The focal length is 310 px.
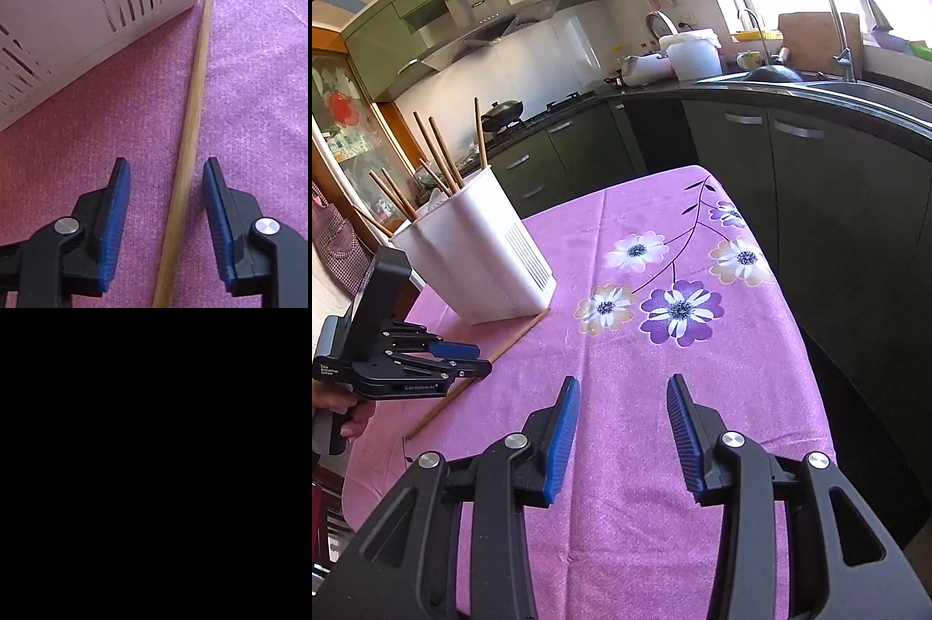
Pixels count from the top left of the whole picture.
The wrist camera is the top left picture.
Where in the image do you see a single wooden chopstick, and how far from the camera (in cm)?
(188, 125), 13.3 cm

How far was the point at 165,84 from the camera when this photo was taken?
13.8cm

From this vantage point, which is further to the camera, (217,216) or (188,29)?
(188,29)

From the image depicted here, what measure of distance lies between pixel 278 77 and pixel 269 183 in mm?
49

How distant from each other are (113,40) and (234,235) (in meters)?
0.091

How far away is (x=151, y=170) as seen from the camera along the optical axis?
5.28 inches

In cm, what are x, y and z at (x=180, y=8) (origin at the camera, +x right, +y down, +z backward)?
(1.2, -6.7, -13.3)

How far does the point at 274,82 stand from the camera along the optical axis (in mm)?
134

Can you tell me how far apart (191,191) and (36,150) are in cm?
7.3

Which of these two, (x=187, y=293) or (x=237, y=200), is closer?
(x=237, y=200)

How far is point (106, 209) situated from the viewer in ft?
0.304

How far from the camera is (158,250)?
0.131m

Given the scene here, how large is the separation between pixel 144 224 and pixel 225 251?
5.9cm

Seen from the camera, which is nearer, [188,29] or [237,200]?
[237,200]

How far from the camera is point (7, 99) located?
0.376ft

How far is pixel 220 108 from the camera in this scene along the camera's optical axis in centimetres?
13.4

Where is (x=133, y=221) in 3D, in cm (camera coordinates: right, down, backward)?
(-0.9, 2.9, -13.2)

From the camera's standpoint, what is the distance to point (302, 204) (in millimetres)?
127
